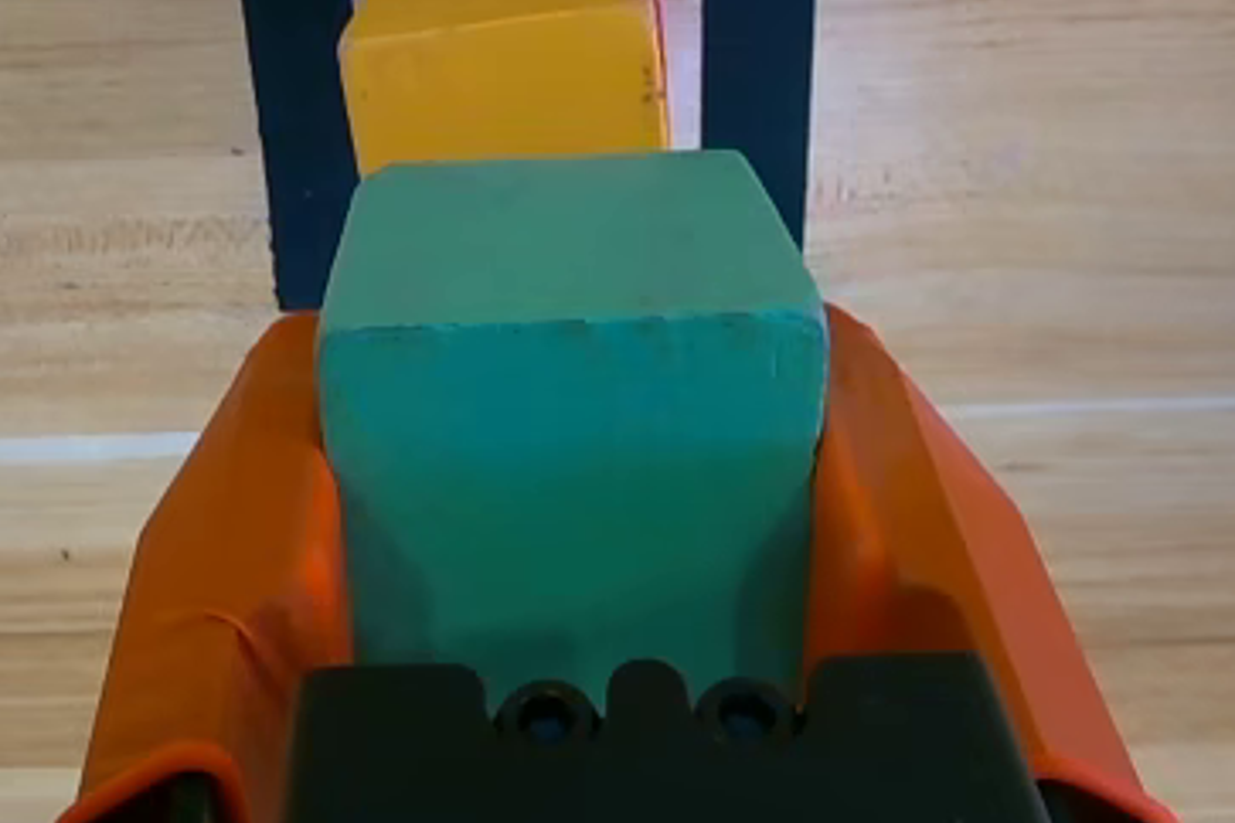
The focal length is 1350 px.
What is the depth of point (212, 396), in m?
0.274
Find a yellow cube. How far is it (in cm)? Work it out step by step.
Position in the image: (501, 56)
Edges: (346, 80), (657, 43)
Apparent size = √((657 − 346)² + (80 − 43)²) = 313 px
True size ≈ 3.8 cm
Depth = focal length × true size / apparent size = 1350 × 3.8 / 313 = 16.4 cm
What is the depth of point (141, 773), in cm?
8.6
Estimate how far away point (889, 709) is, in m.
0.075
